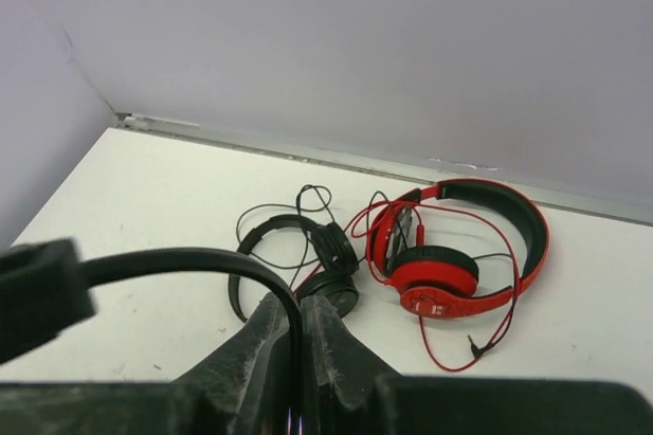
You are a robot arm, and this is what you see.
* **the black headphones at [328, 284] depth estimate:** 50 centimeters
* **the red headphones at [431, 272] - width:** 19 centimeters
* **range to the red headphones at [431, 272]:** 46 centimeters
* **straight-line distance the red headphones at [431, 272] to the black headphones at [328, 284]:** 11 centimeters
